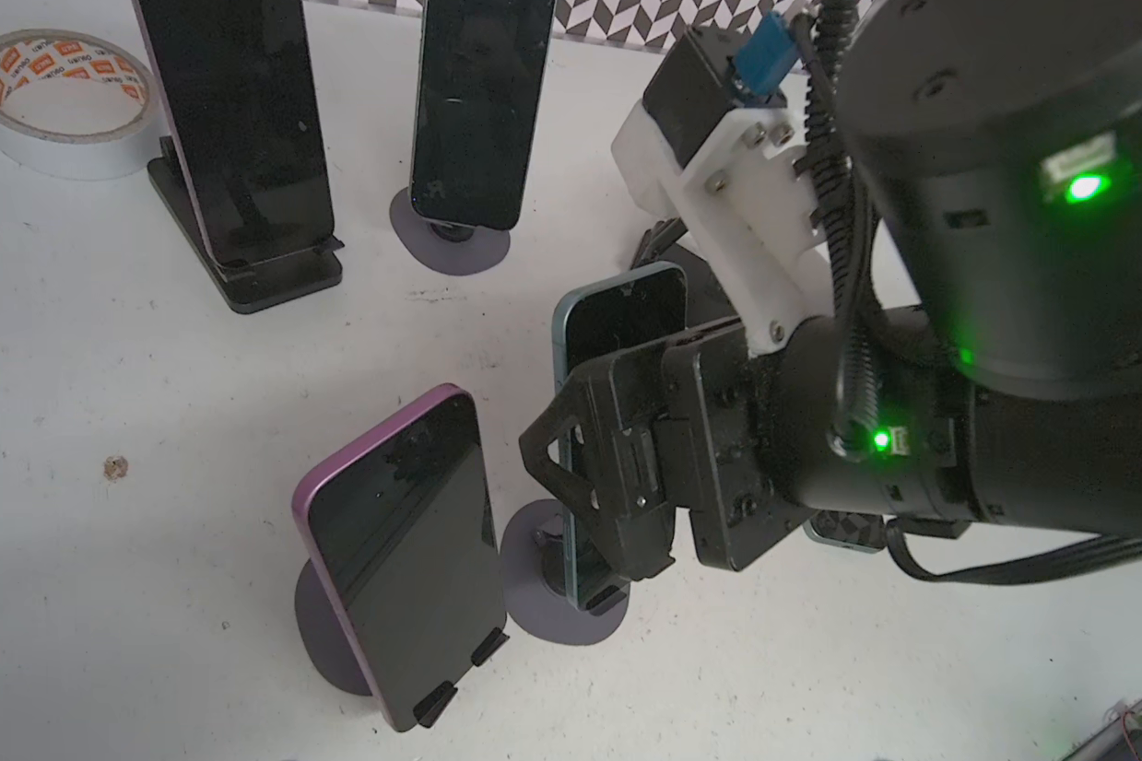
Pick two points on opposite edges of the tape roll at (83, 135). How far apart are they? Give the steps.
Real size ≈ 9.1 cm
Opposite edges: (56, 30), (65, 177)
Size in the image = √((65 − 56)² + (177 − 30)²) = 147 px
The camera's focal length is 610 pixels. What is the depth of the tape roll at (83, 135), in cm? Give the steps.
Distance from the camera = focal length × real size ÷ size in the image = 610 × 9.1 ÷ 147 = 37.8 cm
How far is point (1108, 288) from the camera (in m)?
0.096
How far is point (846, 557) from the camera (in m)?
0.451
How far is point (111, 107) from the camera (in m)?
0.398
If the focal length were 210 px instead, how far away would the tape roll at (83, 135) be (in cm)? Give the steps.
Distance from the camera = focal length × real size ÷ size in the image = 210 × 9.1 ÷ 147 = 13.0 cm
